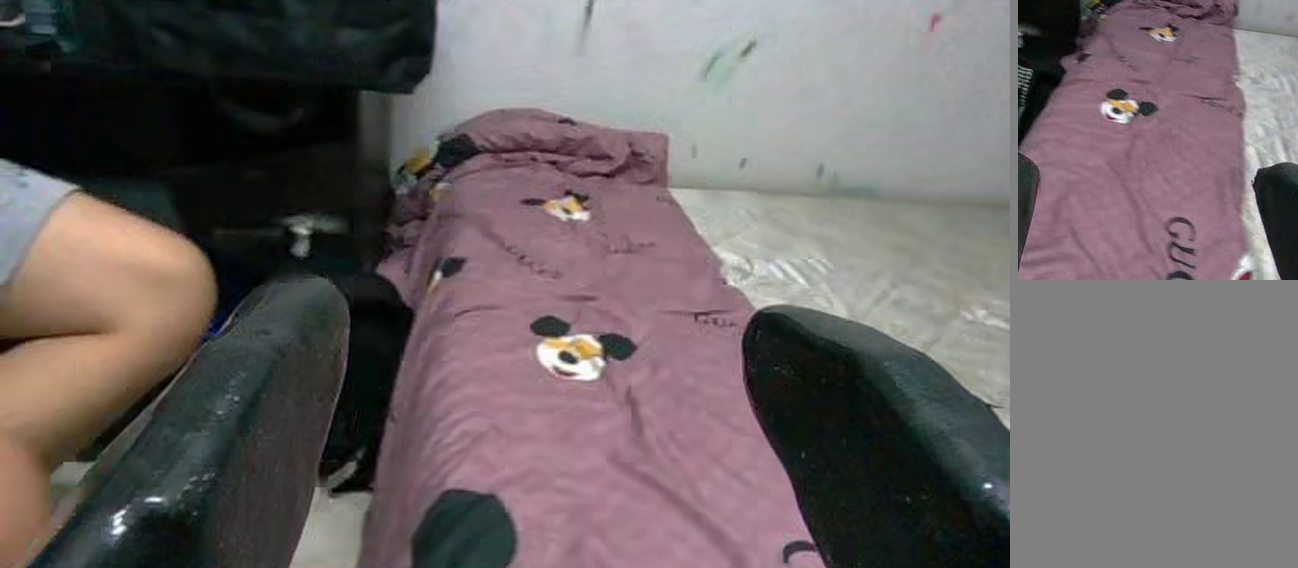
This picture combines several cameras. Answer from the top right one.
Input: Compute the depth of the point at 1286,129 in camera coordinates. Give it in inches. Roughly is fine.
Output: 33
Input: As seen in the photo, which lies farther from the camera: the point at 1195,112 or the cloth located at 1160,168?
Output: point at 1195,112
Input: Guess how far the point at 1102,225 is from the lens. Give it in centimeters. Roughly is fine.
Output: 50
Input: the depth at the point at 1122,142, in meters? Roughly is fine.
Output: 0.67
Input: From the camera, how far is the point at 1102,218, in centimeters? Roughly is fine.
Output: 51
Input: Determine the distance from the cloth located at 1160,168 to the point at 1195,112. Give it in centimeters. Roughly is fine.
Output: 22
